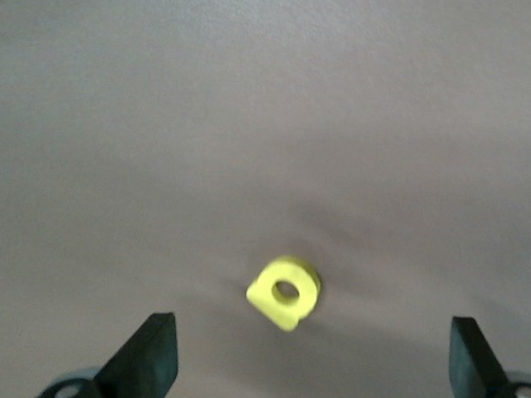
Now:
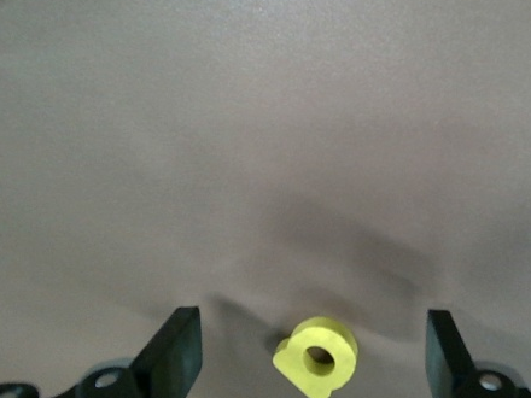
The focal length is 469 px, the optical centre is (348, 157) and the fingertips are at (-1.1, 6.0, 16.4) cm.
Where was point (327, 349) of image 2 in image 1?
[292, 282]
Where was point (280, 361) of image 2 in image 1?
[252, 295]
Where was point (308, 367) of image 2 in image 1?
[276, 299]
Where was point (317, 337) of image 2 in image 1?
[283, 271]
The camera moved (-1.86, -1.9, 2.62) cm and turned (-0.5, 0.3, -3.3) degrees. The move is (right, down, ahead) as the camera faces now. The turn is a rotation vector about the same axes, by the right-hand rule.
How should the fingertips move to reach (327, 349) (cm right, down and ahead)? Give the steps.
Same point in image 1: (292, 282)
Lens distortion: small
With the camera's turn undone = (292, 282) rotated by (0.5, -0.3, 3.3) degrees = (283, 274)
Parallax in y = 274 - 349 = -75 px
Pixels from centre = 274 - 157 = 117 px
Depth = (focal length * move down - pixels from centre * move ahead) / parallax = (469 * (-1.9) - 117 * 2.62) / (-75) = (-891.1 - 306.54) / (-75) = -1197.64 / (-75) = 16.0 cm
Right of the camera = (x - centre x) * depth / focal length = (327 - 348) * 16.0 / 469 = -0.7 cm
Down from the camera = (y - centre y) * depth / focal length = (349 - 157) * 16.0 / 469 = 6.6 cm
From the fingertips = (right, down, depth) - fingertips = (-0.7, 6.6, 16.0) - (-1.1, 6.0, 16.4) = (0.4, 0.6, -0.4) cm
Between the fingers? yes
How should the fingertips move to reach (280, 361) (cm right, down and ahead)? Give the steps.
Same point in image 1: (252, 295)
Lens distortion: small
With the camera's turn undone = (252, 295) rotated by (0.5, -0.3, 3.3) degrees = (242, 285)
Parallax in y = 285 - 361 = -76 px
Pixels from centre = 285 - 157 = 128 px
Depth = (focal length * move down - pixels from centre * move ahead) / parallax = (469 * (-1.9) - 128 * 2.62) / (-76) = (-891.1 - 335.36) / (-76) = -1226.46 / (-76) = 16.1 cm
Right of the camera = (x - centre x) * depth / focal length = (280 - 348) * 16.1 / 469 = -2.3 cm
Down from the camera = (y - centre y) * depth / focal length = (361 - 157) * 16.1 / 469 = 7.0 cm
From the fingertips = (right, down, depth) - fingertips = (-2.3, 7.0, 16.1) - (-1.1, 6.0, 16.4) = (-1.2, 1.0, -0.3) cm
Between the fingers? maybe
